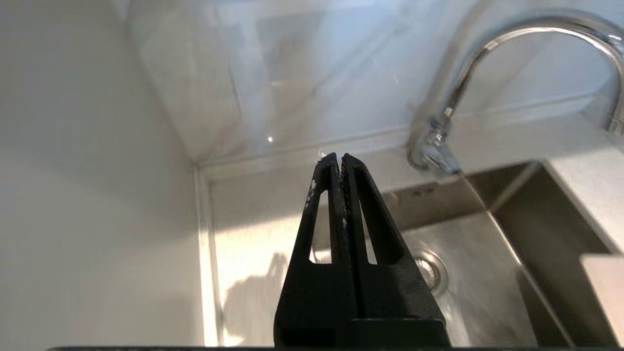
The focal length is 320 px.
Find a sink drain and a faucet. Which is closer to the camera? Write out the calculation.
Sink drain: pixel (432, 268), depth ≈ 75.1 cm
Faucet: pixel (579, 25), depth ≈ 37.2 cm
Depths: 37.2 < 75.1
Closer: faucet
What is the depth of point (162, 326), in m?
0.303
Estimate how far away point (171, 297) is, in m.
0.338
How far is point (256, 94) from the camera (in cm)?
47.3
